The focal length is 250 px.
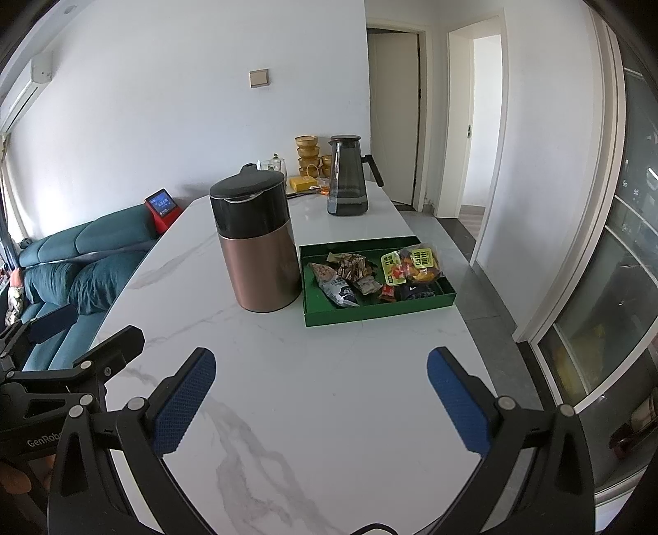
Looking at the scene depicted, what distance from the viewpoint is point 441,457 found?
25.0 centimetres

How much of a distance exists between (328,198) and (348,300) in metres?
0.42

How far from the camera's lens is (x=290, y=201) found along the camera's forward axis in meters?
0.90

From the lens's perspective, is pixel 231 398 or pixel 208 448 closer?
pixel 208 448

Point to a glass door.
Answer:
(608, 268)

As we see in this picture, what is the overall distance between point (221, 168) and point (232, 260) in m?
0.91

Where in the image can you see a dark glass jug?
[348,180]

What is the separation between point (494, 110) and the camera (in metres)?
1.72

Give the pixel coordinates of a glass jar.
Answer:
[273, 165]

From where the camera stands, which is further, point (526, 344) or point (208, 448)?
point (526, 344)

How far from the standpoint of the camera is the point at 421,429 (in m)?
0.29

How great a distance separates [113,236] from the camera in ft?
3.31

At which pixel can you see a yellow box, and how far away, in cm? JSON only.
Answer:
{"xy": [302, 184], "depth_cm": 95.6}

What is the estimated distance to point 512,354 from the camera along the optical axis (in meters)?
1.11

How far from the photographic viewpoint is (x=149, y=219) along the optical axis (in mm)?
993

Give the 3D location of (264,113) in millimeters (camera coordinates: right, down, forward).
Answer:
(-257, -722, 946)

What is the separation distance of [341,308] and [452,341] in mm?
222

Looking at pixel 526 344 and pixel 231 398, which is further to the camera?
pixel 526 344

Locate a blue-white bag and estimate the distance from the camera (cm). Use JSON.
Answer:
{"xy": [334, 288], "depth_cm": 49.3}

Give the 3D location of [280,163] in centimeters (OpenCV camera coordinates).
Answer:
(-16.5, -44.1, 92.3)

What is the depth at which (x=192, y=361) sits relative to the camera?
0.302 ft

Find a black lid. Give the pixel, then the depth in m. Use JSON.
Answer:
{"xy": [248, 184], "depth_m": 0.362}

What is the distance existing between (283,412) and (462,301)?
1.51 m
